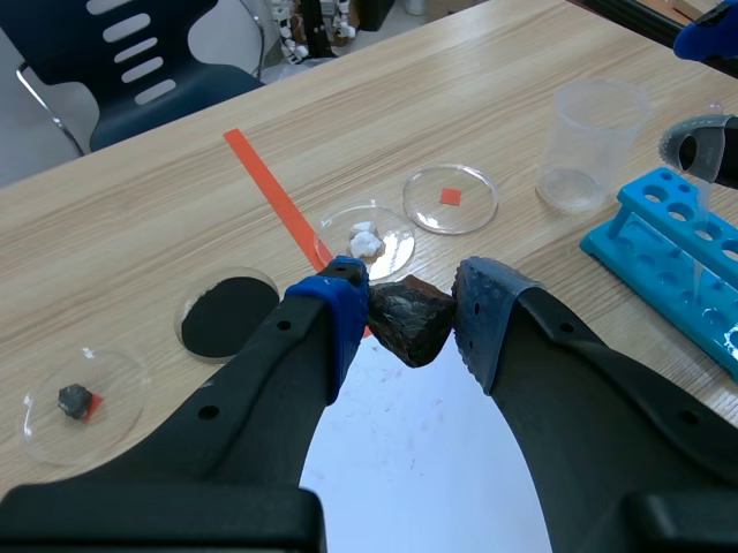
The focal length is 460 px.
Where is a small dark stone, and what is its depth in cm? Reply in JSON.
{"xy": [74, 401], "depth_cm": 32.3}
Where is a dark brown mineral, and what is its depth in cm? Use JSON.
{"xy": [409, 322], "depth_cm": 13.4}
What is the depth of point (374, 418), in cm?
32.3
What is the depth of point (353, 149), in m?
0.496
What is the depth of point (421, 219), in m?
0.430
